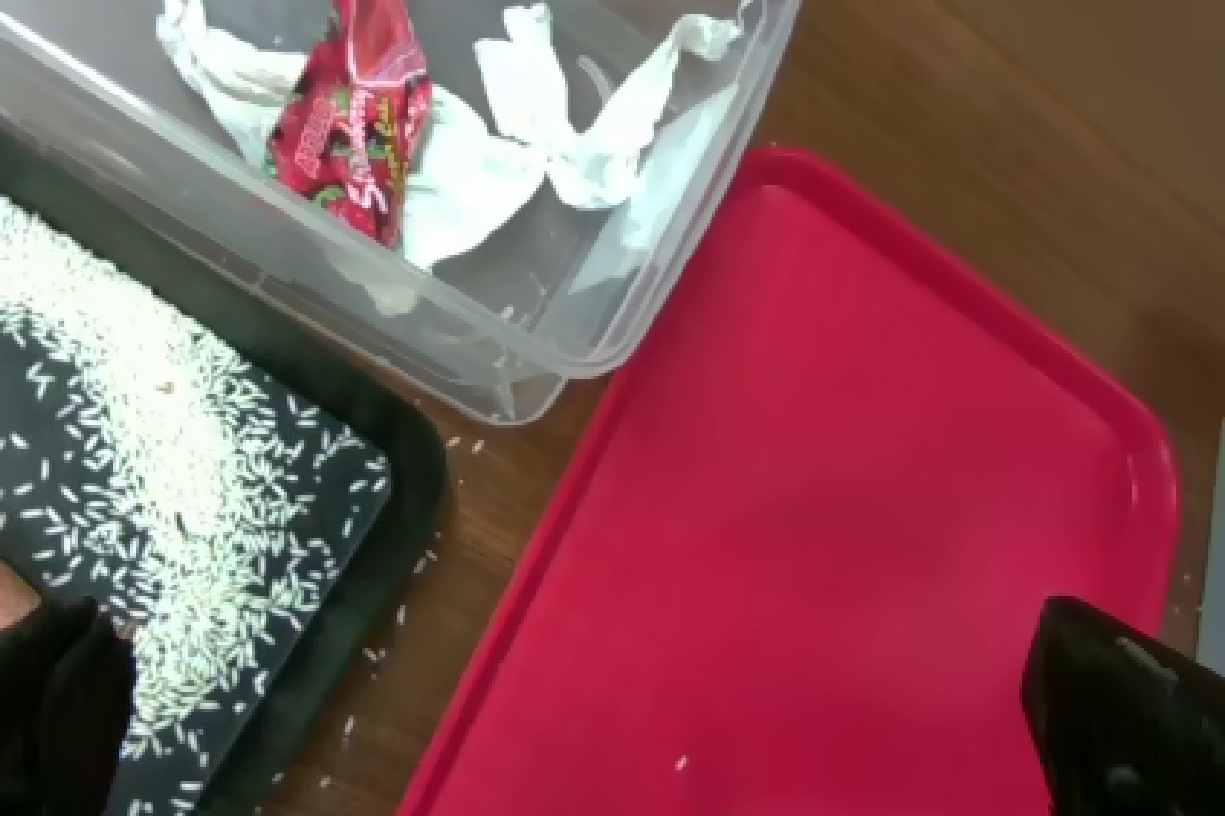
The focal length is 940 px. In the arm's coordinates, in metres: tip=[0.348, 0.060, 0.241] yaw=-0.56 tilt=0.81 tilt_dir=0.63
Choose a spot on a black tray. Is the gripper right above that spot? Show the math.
Black tray: at (346, 473)
Spot straight below the gripper: (303, 597)
Offset right in the image ~ 0.011 m
Offset up in the image ~ 0.043 m
Image right, in the arm's axes = (cos(yaw), sin(yaw)) = (cos(-0.56), sin(-0.56)) = (0.847, -0.531)
Image up, in the arm's axes = (-sin(yaw), cos(yaw)) = (0.531, 0.847)
Move = offset right * image right + offset up * image up = 0.011 * (0.847, -0.531) + 0.043 * (0.531, 0.847) = (0.032, 0.031) m
New position = tip + move = (0.348, 0.060) + (0.032, 0.031) = (0.380, 0.091) m
Distance to move = sqrt(0.032**2 + 0.031**2) = 0.045 m
Lined up (within 0.02 m)? 0.045 >= 0.02, so no
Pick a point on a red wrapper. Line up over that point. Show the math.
Red wrapper: at (354, 82)
Spot straight below the gripper: (303, 597)
Offset right in the image ~ -0.001 m
Offset up in the image ~ 0.182 m
Image right, in the arm's axes = (cos(yaw), sin(yaw)) = (cos(-0.56), sin(-0.56)) = (0.847, -0.531)
Image up, in the arm's axes = (-sin(yaw), cos(yaw)) = (0.531, 0.847)
Move = offset right * image right + offset up * image up = -0.001 * (0.847, -0.531) + 0.182 * (0.531, 0.847) = (0.096, 0.155) m
New position = tip + move = (0.348, 0.060) + (0.096, 0.155) = (0.444, 0.215) m
Distance to move = sqrt(0.096**2 + 0.155**2) = 0.182 m
Already lined up (within 0.02 m)? 0.182 >= 0.02, so no
